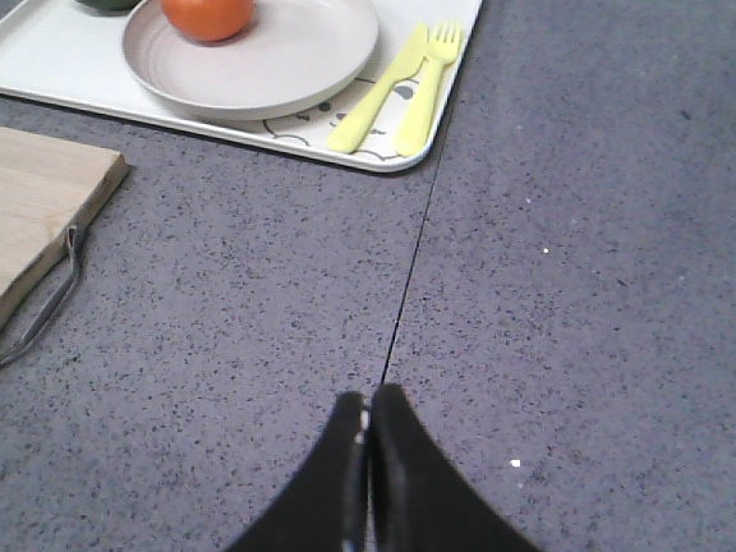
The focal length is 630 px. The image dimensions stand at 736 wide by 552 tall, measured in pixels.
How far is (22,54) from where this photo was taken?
0.511 meters

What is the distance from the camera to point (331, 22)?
0.535 meters

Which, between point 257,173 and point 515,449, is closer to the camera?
point 515,449

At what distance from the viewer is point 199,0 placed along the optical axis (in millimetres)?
473

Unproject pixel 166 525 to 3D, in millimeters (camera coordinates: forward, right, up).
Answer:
(294, -93, -115)

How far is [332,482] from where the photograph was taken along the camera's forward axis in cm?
8.2

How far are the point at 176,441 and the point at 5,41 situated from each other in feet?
1.304

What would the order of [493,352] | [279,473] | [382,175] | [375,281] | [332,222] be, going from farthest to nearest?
[382,175] → [332,222] → [375,281] → [493,352] → [279,473]

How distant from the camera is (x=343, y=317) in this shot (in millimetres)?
362

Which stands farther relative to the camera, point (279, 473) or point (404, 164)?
point (404, 164)

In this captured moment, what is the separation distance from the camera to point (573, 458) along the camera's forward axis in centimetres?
31.3

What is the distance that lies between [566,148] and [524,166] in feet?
0.121

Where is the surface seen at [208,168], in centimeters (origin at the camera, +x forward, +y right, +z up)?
(43.6, -11.1, 7.5)

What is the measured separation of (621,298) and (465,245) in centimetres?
9.5

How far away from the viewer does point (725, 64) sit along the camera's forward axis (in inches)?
19.90

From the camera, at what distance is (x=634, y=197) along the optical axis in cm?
41.9

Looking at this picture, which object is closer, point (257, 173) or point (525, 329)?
point (525, 329)

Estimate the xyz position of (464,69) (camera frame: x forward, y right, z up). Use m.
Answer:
(0.502, 0.077, 0.165)

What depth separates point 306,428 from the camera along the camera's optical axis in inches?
12.66

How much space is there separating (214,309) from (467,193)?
18.2cm

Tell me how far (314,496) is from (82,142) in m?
0.440

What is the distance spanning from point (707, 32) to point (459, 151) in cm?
26.3

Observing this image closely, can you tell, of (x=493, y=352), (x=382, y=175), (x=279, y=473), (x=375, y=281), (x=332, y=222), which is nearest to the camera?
(x=279, y=473)
